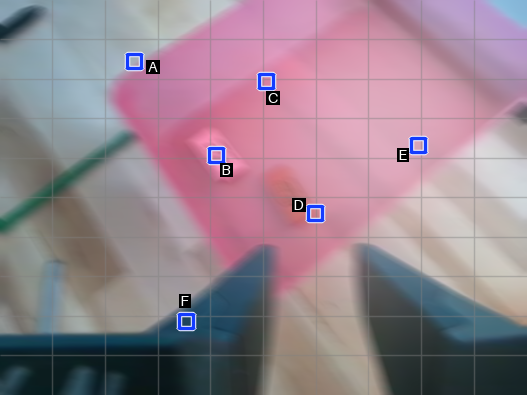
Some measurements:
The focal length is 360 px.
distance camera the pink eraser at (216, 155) approximately 29.4 centimeters
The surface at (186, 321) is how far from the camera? approximately 6.2 centimeters
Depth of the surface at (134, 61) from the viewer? approximately 35.3 centimeters
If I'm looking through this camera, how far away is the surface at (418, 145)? approximately 28.5 centimeters
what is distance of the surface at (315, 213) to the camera approximately 27.6 centimeters
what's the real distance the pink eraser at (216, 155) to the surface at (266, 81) approximately 8.7 centimeters
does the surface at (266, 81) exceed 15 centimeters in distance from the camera yes
